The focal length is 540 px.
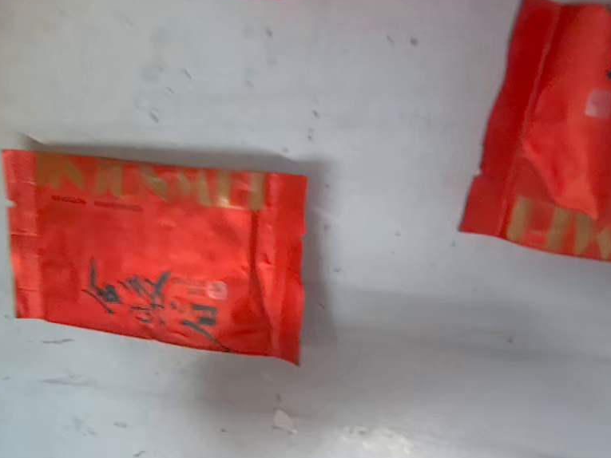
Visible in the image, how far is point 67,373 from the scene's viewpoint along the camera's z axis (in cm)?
21.0

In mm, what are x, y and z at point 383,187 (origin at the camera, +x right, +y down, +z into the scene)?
(24, -11, 163)

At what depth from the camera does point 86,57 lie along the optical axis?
192mm

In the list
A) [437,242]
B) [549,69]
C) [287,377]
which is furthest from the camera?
[287,377]

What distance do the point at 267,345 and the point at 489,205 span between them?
0.08 m

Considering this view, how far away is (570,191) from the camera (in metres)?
0.13

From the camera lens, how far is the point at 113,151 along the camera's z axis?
0.19m

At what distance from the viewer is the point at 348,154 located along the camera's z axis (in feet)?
0.54

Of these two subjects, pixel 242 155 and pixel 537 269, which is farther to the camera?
pixel 242 155

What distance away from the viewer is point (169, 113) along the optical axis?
184 mm

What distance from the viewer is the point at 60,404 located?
212mm

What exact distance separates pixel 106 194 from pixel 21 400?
93 millimetres

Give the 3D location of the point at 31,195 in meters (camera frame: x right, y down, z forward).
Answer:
(-0.091, -0.008, 0.198)

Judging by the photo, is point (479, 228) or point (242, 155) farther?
point (242, 155)

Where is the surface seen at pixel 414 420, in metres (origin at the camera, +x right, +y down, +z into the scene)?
(0.036, 0.058, 0.165)

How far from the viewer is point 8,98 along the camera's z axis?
204 mm

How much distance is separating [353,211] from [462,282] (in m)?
0.04

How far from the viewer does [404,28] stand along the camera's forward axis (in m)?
0.16

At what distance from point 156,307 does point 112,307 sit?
0.059 ft

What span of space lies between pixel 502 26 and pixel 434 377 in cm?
9.6

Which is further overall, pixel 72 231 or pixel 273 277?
pixel 72 231

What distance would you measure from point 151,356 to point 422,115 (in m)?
0.12

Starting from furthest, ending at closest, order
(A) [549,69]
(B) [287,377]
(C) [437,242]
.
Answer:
1. (B) [287,377]
2. (C) [437,242]
3. (A) [549,69]
